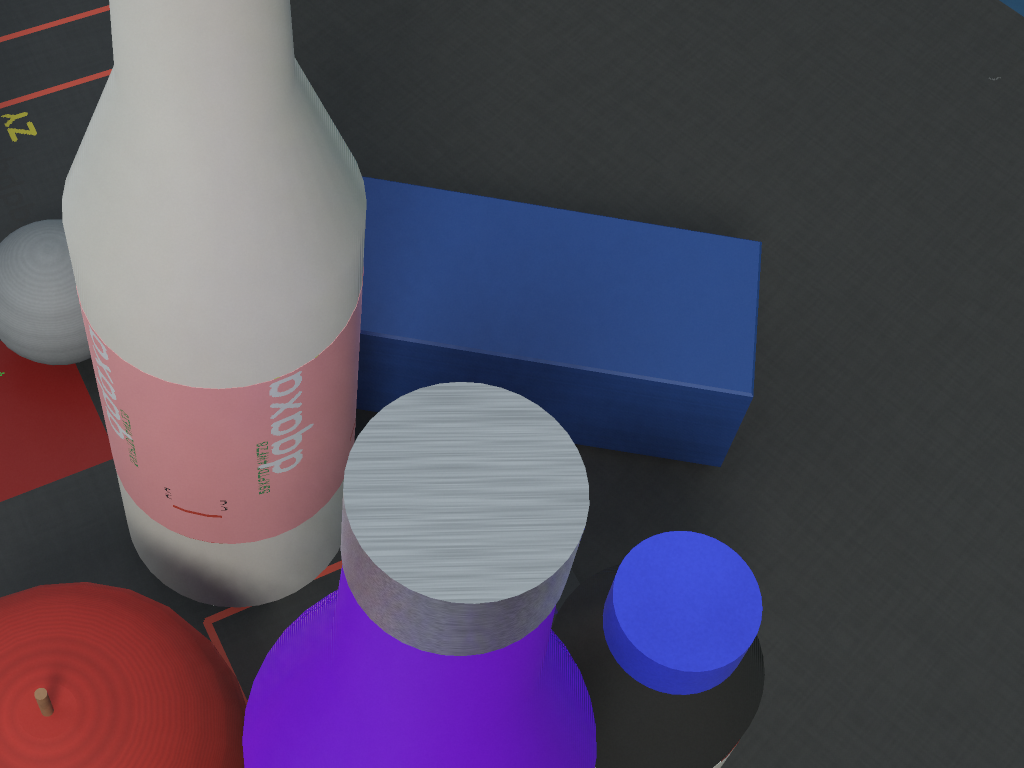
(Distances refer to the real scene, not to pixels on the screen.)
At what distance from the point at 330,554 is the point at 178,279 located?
0.146m

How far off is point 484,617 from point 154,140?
0.431 feet

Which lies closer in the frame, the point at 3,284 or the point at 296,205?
the point at 296,205

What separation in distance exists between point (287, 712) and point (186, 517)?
0.457ft

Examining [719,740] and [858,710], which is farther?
[858,710]

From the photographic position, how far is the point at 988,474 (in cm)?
48.4

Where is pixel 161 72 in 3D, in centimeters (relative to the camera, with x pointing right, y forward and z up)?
(-5.8, 27.7, 5.2)

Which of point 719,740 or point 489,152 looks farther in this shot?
point 489,152

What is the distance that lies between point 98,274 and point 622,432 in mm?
184

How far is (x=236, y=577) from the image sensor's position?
41.9 cm

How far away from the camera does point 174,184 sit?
0.973ft

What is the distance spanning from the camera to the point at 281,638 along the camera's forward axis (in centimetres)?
28.4

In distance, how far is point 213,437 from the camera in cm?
35.5

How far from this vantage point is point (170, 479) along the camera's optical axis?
1.235ft

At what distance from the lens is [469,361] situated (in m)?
0.439

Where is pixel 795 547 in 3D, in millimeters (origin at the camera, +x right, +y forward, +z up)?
(79, 465, -46)

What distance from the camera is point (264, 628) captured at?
0.434 metres

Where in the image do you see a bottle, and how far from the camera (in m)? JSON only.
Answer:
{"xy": [668, 652], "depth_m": 0.323}
